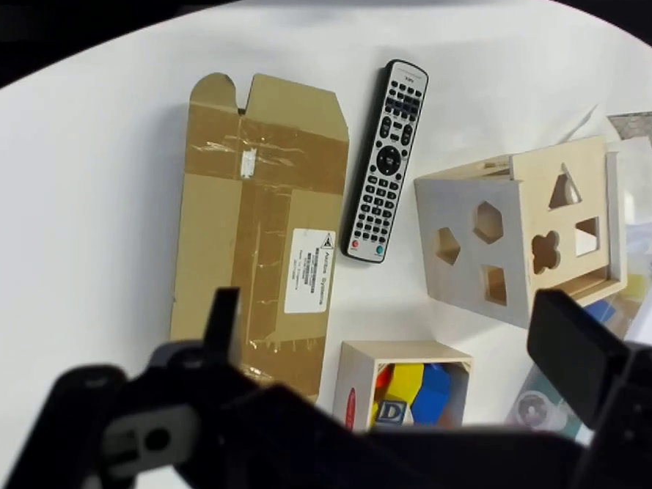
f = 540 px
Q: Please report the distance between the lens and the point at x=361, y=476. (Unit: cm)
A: 7.5
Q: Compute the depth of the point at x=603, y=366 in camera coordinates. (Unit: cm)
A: 13.0
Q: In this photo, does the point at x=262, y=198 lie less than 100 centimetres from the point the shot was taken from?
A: yes
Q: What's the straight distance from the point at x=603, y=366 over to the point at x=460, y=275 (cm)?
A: 45.9
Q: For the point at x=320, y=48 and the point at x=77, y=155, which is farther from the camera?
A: point at x=320, y=48
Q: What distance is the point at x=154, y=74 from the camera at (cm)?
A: 45.5
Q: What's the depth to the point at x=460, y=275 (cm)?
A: 58.2
